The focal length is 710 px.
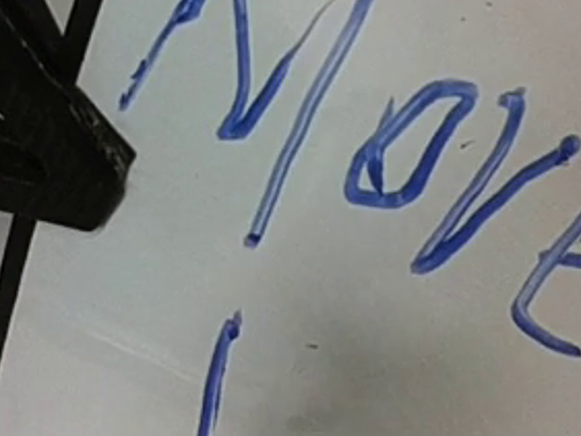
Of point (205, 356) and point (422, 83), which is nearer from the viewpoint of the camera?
point (422, 83)

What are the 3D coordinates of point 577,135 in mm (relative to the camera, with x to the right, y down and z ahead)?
(54, -15, 126)

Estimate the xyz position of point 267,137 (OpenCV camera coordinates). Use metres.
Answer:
(-0.004, -0.016, 0.140)

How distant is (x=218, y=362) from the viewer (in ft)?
0.534

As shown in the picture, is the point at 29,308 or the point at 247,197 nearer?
the point at 247,197

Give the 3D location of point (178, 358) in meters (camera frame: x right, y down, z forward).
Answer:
(-0.026, 0.034, 0.165)

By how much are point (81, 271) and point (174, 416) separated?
4.3cm

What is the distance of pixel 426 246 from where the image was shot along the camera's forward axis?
14.1 cm

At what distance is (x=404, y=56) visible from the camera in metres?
0.129

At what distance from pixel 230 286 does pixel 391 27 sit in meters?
0.065

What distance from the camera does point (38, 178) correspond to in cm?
14.4

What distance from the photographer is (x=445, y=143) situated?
0.133 m

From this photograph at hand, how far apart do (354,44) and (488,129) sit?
0.030 metres

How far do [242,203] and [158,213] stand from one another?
0.064 ft

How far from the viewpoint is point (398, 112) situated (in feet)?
0.435

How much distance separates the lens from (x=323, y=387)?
6.25 inches

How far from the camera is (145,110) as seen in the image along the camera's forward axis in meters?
0.144

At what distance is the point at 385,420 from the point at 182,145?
0.251 ft

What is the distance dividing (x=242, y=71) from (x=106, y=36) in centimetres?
3.0

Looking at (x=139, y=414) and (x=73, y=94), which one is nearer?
(x=73, y=94)

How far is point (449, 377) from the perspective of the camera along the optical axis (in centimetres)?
15.0

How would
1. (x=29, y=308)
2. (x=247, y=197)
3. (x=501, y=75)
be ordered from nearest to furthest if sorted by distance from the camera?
(x=501, y=75) → (x=247, y=197) → (x=29, y=308)

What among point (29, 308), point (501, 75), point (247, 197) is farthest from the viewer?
point (29, 308)
